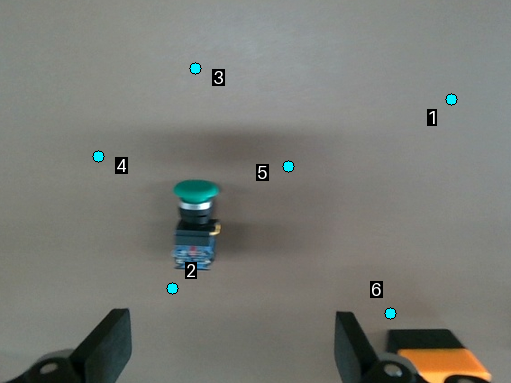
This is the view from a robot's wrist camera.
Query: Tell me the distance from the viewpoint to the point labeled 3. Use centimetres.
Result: 30.0 centimeters
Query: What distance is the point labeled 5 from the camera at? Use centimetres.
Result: 32.4 centimeters
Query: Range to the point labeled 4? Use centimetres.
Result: 31.9 centimeters
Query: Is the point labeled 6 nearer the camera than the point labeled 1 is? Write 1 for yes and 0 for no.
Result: 0
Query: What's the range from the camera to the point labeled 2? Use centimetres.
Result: 35.6 centimeters
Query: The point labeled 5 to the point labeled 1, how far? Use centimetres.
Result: 15.8 centimeters
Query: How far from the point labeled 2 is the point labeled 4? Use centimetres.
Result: 14.8 centimeters
